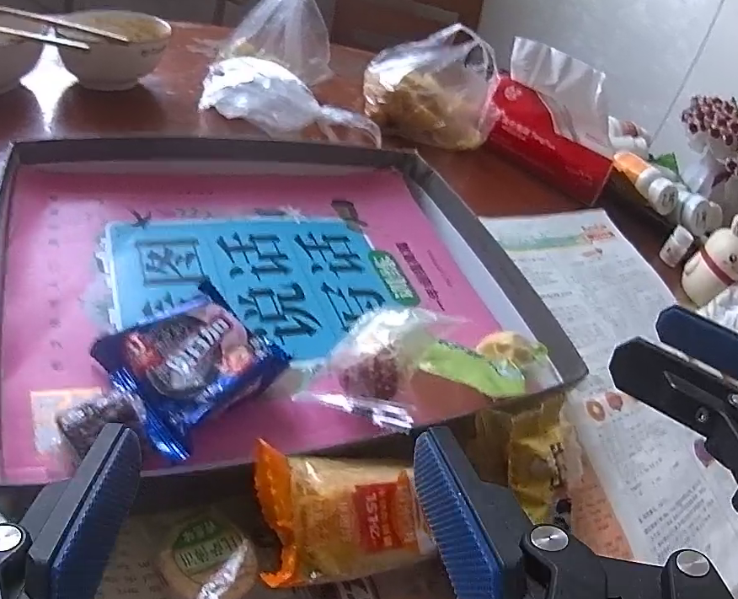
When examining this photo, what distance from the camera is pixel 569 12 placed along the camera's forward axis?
39.73 inches

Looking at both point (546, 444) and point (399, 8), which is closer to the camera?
point (546, 444)

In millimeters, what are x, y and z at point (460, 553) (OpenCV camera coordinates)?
(18, 47, 88)

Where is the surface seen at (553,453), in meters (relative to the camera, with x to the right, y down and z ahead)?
(0.079, 0.063, 0.202)

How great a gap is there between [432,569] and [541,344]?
14.0cm

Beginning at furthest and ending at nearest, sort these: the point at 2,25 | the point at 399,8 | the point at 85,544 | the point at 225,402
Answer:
1. the point at 399,8
2. the point at 2,25
3. the point at 225,402
4. the point at 85,544

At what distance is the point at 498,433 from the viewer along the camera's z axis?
0.229 meters

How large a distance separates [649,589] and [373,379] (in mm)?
159

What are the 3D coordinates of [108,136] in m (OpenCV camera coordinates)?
(-0.161, -0.104, 0.286)

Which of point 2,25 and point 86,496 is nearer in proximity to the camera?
point 86,496

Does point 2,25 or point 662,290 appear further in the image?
point 662,290

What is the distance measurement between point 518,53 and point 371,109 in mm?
208

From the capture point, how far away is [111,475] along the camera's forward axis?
9.2 cm

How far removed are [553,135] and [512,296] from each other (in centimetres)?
32.1

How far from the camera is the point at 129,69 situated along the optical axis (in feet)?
1.299

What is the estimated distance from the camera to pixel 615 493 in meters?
0.280

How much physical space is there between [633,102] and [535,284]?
769mm

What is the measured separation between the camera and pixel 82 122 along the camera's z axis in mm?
364

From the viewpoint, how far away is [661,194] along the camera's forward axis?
0.573 m

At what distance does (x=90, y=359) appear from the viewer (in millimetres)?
208

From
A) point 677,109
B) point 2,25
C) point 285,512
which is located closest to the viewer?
point 285,512

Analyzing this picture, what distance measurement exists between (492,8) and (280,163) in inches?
45.41

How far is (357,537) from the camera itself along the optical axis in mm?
164
